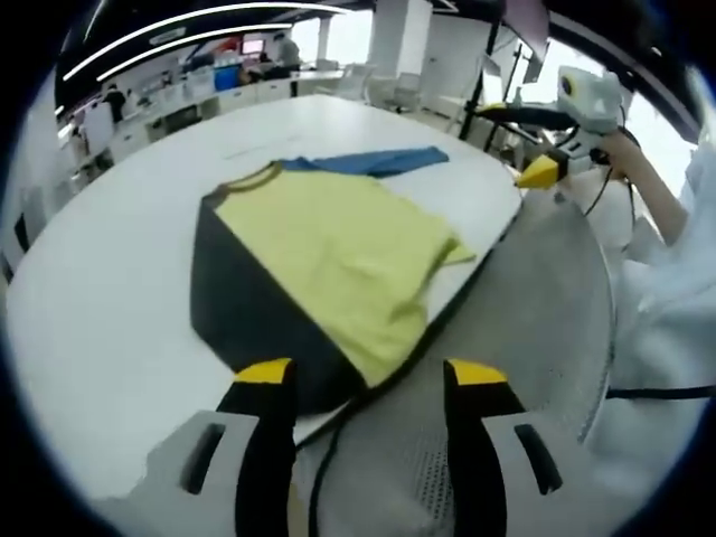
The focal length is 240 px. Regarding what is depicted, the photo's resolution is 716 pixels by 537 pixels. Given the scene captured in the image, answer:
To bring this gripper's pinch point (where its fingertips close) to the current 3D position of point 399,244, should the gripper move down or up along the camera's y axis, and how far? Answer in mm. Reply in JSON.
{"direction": "up", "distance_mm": 75}

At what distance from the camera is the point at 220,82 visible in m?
1.483

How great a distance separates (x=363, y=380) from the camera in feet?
0.649

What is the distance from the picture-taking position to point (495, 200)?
18.65 inches

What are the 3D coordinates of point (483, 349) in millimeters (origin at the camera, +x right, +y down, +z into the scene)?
(135, 101, 238)

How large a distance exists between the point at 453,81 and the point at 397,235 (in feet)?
16.422

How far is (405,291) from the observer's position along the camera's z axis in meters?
0.264

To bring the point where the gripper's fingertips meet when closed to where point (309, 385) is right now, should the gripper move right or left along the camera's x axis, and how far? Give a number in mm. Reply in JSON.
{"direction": "left", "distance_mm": 46}

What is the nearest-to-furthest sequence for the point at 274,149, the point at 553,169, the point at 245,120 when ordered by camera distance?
the point at 553,169
the point at 274,149
the point at 245,120

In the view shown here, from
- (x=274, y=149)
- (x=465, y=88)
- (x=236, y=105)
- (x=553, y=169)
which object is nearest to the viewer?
(x=553, y=169)

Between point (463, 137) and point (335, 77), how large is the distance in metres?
2.431

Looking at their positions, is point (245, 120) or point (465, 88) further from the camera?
point (465, 88)

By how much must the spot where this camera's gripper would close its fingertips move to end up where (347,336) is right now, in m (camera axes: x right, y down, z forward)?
(-0.017, 0.023, 0.103)

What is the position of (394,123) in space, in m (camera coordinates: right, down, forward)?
(0.100, -0.513, 0.771)

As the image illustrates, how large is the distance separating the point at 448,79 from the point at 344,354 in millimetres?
5258

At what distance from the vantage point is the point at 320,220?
34.3 cm

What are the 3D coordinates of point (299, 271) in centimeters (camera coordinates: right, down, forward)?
(-8.1, 1.1, 27.6)

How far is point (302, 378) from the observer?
18.1 centimetres

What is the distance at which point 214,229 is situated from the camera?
292mm

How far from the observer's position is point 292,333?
0.208 metres

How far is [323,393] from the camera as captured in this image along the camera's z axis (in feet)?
0.587

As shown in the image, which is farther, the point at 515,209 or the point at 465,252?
the point at 515,209

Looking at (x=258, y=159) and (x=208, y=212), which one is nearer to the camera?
(x=208, y=212)

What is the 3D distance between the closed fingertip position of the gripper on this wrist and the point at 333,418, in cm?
11.0

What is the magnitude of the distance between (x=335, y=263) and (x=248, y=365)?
15.7cm

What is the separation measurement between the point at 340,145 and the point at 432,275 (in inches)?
17.08

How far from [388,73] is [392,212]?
4.437 m
